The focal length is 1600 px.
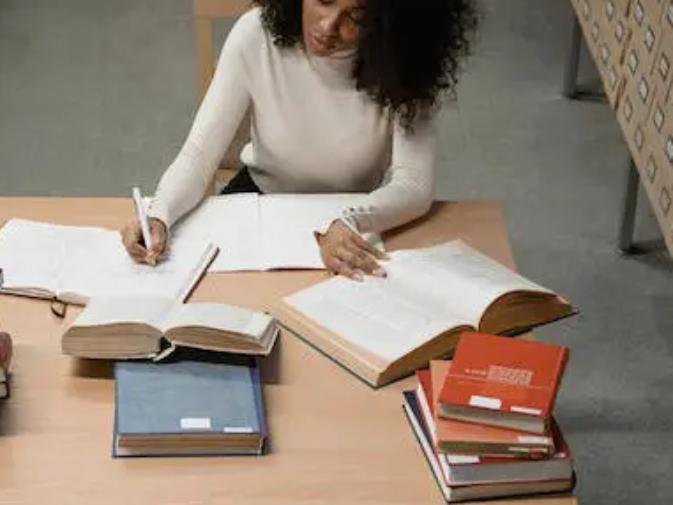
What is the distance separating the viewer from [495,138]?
4.81 metres

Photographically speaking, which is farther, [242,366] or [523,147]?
[523,147]

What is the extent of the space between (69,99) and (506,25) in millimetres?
1597

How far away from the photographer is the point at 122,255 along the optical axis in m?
2.64

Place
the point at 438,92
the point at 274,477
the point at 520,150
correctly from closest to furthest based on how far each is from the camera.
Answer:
1. the point at 274,477
2. the point at 438,92
3. the point at 520,150

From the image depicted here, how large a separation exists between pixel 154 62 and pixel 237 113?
93.9 inches

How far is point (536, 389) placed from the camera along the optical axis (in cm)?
211

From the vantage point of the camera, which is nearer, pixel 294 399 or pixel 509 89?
pixel 294 399

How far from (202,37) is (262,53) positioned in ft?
0.88

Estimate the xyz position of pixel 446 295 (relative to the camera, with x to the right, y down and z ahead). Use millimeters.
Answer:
(169, 68, 2498)

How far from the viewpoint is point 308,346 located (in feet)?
7.99

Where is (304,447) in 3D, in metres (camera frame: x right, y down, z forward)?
(-0.04, 0.27, 2.21)

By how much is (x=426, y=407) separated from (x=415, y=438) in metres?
0.05

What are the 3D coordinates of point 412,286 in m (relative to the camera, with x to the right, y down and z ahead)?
(0.12, 0.05, 2.54)

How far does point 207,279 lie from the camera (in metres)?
2.61

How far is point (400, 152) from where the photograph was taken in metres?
2.88

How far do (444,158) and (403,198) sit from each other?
190cm

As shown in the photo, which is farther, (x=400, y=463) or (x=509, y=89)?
(x=509, y=89)

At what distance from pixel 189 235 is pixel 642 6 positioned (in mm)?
1415

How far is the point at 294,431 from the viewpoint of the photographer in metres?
2.24

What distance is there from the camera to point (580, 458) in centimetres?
334

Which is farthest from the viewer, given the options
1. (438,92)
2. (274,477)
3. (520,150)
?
(520,150)

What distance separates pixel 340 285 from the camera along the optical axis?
256 cm
